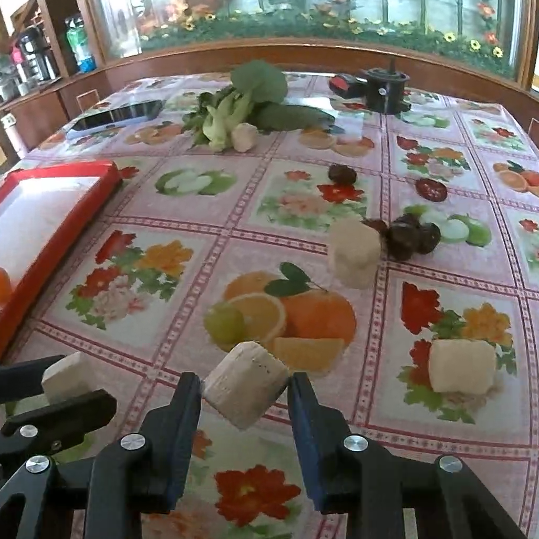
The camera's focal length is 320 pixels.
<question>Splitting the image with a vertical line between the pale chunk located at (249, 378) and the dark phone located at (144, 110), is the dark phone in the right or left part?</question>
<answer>left</answer>
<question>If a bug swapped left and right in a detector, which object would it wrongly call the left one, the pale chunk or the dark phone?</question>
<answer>the pale chunk</answer>
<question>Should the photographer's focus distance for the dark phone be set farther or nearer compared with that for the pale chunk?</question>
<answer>farther</answer>
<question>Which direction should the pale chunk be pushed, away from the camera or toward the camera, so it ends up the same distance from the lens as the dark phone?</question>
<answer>away from the camera</answer>
